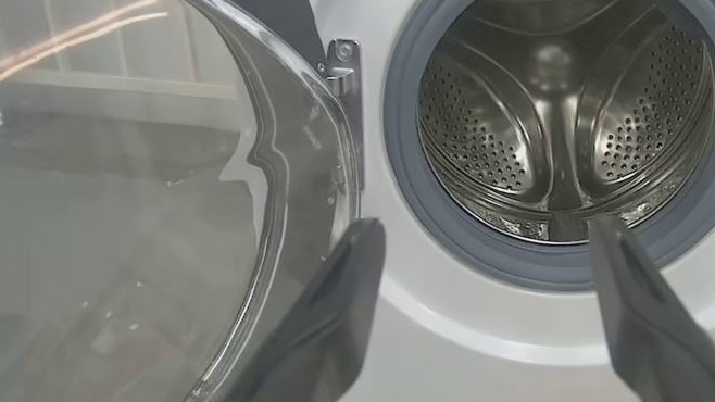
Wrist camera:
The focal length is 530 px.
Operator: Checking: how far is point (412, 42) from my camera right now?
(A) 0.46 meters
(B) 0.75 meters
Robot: A
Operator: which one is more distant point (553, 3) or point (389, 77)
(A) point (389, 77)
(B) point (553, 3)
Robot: B
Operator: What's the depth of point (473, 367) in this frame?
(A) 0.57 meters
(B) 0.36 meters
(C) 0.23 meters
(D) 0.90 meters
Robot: A
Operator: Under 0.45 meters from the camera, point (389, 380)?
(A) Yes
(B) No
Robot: B
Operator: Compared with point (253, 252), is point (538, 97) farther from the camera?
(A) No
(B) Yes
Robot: B
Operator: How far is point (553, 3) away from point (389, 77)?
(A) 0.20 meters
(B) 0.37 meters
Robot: B
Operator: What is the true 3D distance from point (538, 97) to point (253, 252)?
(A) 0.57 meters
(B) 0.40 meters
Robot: A
